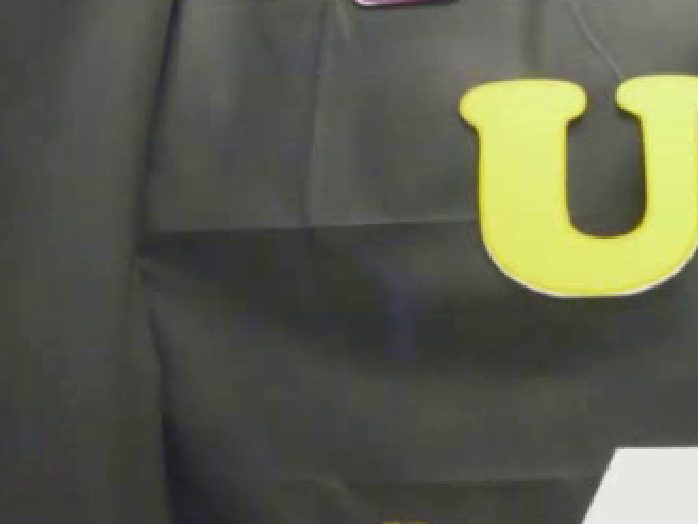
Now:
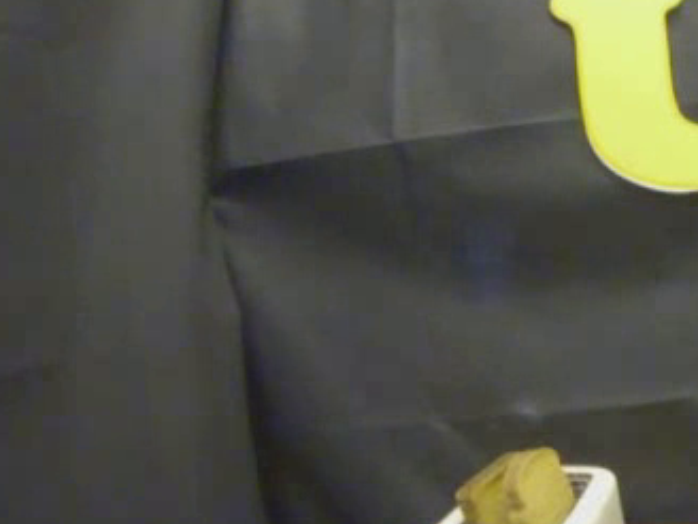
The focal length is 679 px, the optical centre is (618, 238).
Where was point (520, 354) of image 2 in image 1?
[408, 430]
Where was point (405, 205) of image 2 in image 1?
[313, 285]
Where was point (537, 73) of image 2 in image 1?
[442, 171]
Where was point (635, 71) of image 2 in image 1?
[532, 178]
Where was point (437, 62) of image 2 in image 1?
[352, 152]
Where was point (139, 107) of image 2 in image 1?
[78, 172]
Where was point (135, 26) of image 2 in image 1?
[78, 92]
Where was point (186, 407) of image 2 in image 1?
[109, 454]
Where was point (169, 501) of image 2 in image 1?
out of view
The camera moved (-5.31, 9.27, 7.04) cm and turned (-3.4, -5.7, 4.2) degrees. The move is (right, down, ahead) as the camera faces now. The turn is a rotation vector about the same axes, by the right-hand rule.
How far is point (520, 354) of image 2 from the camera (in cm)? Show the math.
In image 1: (408, 430)
Lens distortion: too large to triangulate
Estimated depth ≈ 80.5 cm
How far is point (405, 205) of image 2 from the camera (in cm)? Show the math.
In image 1: (313, 285)
Lens distortion: too large to triangulate
Estimated depth ≈ 81.2 cm
